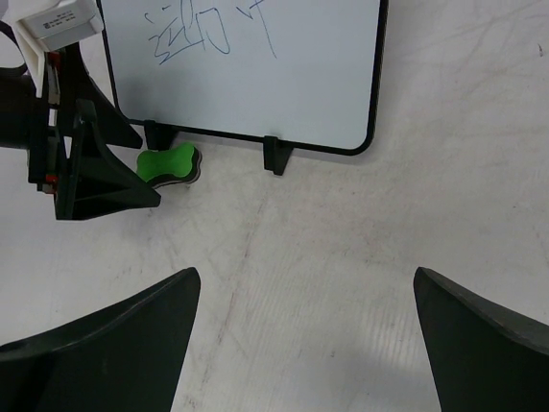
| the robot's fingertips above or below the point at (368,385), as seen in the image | above |
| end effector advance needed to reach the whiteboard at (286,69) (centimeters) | 22.6 |
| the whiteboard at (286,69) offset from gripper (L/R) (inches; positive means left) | +0.7 |
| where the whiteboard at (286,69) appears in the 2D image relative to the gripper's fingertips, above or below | above |
